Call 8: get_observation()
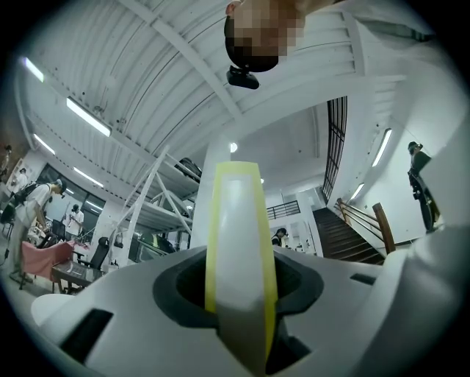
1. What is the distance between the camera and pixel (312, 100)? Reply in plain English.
Estimated at 3.4 ft.
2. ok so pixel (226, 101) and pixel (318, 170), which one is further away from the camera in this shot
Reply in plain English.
Pixel (318, 170) is further away.
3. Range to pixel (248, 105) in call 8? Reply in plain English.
Roughly 4.5 ft.
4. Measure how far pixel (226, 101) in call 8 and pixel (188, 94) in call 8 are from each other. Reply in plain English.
Approximately 1.9 ft.
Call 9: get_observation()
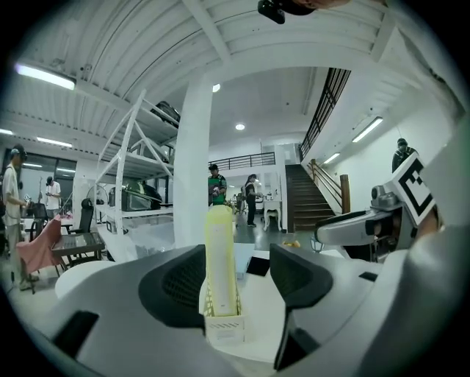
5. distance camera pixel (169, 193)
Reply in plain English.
That's 21.1 ft.
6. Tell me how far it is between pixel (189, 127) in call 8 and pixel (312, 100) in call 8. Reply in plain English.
Just about 6.1 ft.
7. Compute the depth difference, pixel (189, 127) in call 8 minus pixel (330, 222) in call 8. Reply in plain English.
Looks like -5.7 ft.
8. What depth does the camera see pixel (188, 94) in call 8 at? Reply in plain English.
I'd say 3.9 ft.
